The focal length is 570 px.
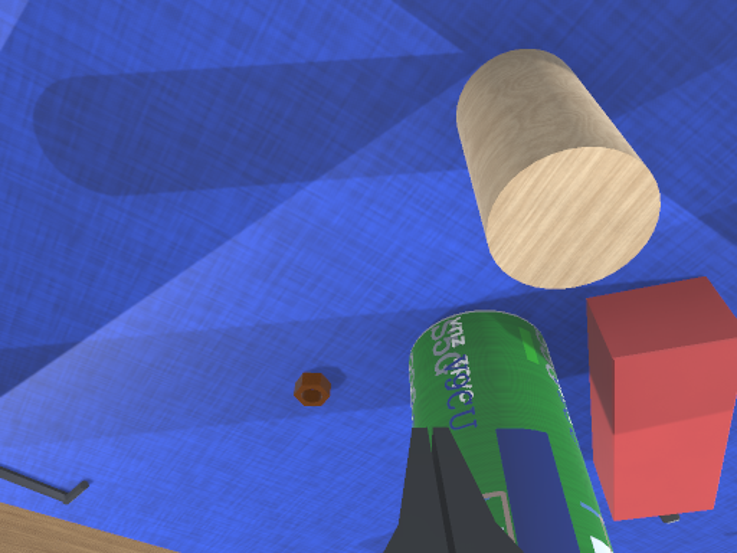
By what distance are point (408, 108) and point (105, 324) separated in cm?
17.4

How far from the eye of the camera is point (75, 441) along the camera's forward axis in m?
0.327

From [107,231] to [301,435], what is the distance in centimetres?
15.5

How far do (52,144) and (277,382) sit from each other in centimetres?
14.9

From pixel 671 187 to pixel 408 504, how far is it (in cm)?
18.6

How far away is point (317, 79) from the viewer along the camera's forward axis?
0.637 feet

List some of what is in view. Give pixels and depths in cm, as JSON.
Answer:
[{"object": "can", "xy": [508, 428], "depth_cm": 20.4}, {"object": "cylinder", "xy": [552, 173], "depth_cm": 13.5}, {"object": "hex key", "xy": [43, 487], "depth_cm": 35.2}, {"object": "block", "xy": [661, 395], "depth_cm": 23.8}, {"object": "nut", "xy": [313, 393], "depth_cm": 29.3}]

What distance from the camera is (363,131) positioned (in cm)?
20.6

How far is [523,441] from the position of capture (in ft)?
0.657

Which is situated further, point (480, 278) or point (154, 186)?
point (480, 278)

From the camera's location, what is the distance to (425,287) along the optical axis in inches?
9.89

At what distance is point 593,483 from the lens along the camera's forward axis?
1.139 feet

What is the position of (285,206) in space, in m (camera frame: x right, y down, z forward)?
(-0.033, -0.028, 0.226)

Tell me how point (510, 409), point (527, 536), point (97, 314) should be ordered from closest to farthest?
point (527, 536), point (510, 409), point (97, 314)

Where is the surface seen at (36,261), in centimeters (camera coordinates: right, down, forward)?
(-14.3, -0.7, 24.5)

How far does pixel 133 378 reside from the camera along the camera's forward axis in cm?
29.1

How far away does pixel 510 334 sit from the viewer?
0.243 metres

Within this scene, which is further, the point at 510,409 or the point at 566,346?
the point at 566,346
